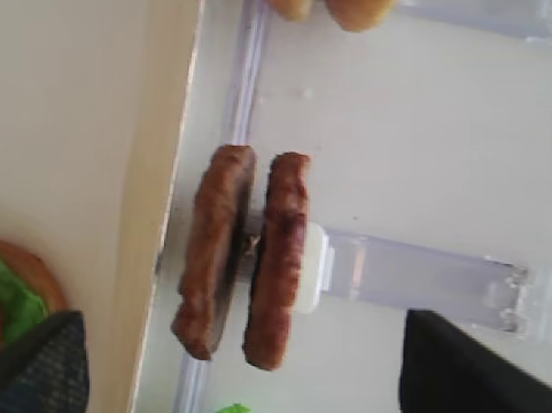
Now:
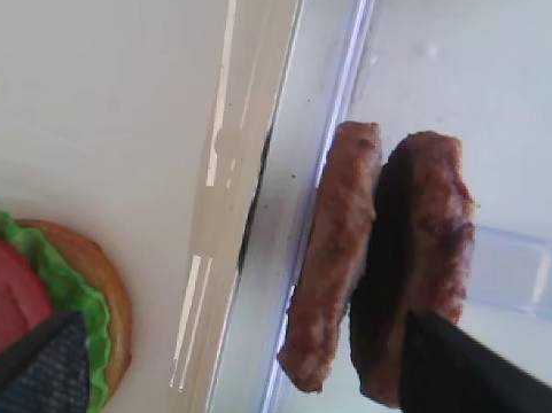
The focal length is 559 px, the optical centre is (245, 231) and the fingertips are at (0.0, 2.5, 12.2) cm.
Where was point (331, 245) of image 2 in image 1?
[203, 233]
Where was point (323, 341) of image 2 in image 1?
[202, 310]
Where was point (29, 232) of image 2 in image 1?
out of view
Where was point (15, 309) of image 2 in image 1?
out of view
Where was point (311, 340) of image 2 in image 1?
[193, 309]
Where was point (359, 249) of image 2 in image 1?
[222, 235]
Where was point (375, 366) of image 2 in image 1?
[249, 334]
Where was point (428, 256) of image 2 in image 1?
[273, 239]
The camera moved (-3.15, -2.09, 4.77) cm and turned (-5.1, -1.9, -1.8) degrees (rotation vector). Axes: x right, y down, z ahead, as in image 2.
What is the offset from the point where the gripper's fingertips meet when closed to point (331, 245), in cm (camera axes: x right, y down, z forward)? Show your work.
Same point in image 1: (203, 233)
Lens distortion: small
With the camera's turn undone = (203, 233) rotated by (5.1, 1.9, 1.8) degrees = (222, 182)
Disparity in x = 222 − 331 = -109 px
Pixels from centre = 222 − 245 = -23 px
Depth = (focal length × move right − pixels from centre × move ahead) ÷ disparity = (559 × (-3.15) − (-23) × 4.77) ÷ (-109) = (-1760.85 − (-109.71)) ÷ (-109) = -1651.14 ÷ (-109) = 15.1 cm
Right of the camera = (x − centre x) × depth ÷ focal length = (331 − 245) × 15.1 ÷ 559 = 2.3 cm
Down from the camera = (y − centre y) × depth ÷ focal length = (245 − 231) × 15.1 ÷ 559 = 0.4 cm
Offset = (right, down, depth) − fingertips = (2.3, 0.4, 15.1) − (0.0, 2.5, 12.2) = (2.3, -2.1, 2.9) cm
Between the fingers? no
